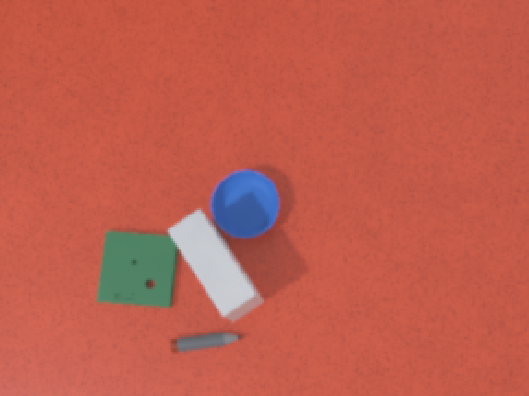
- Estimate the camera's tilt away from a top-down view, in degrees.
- around 15 degrees
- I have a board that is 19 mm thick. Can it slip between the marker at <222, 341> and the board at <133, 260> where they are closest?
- yes
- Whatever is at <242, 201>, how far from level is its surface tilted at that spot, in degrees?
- around 0 degrees
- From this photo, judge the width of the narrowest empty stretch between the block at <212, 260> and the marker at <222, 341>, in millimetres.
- around 16 mm
